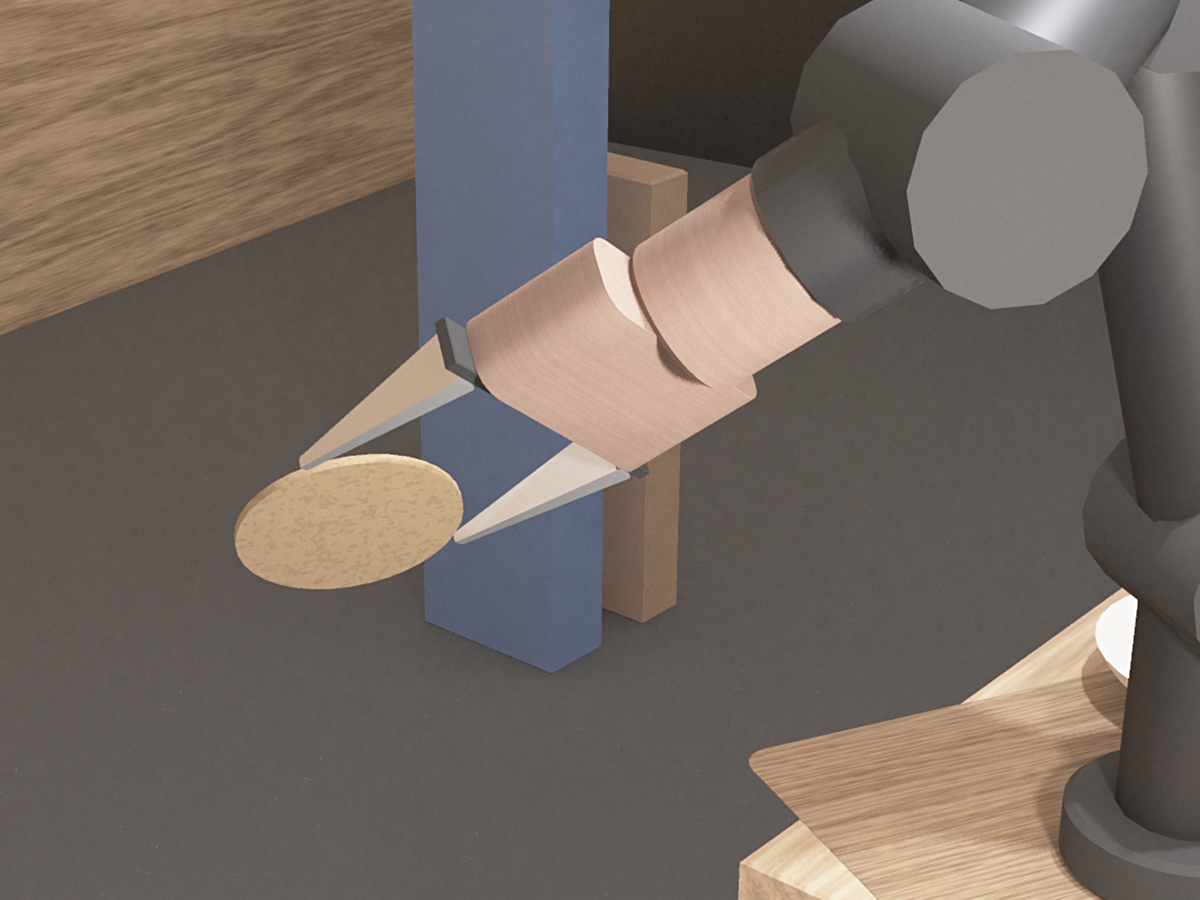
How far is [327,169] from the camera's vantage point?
4.618m

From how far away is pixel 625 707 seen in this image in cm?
276.8

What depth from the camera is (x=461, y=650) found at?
2.899 metres

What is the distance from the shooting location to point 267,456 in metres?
3.470

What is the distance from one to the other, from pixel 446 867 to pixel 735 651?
604mm

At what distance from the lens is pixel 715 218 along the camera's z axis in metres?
0.850

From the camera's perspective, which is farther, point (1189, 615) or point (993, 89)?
point (1189, 615)

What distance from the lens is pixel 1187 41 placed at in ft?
3.048

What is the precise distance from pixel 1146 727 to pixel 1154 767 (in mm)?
20

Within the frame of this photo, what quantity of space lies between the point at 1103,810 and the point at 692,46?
394.8cm

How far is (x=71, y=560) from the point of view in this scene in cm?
312.8

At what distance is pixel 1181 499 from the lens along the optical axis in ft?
3.462

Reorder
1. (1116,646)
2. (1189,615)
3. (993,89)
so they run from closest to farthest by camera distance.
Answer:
(993,89)
(1189,615)
(1116,646)

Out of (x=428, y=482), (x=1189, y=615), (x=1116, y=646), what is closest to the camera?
(x=428, y=482)

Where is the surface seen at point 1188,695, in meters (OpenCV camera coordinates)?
(0.286, 0.119, 1.098)

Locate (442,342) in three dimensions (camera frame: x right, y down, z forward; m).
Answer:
(-0.060, -0.041, 0.864)

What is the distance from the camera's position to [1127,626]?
1.359 m

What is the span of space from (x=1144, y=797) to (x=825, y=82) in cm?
46.6

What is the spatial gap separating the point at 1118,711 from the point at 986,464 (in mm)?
2178

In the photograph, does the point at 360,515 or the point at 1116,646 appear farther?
the point at 1116,646

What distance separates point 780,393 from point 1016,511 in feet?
1.823

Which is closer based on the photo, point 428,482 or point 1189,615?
point 428,482

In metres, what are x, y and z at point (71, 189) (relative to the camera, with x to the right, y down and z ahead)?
(-0.939, -0.463, 4.017)
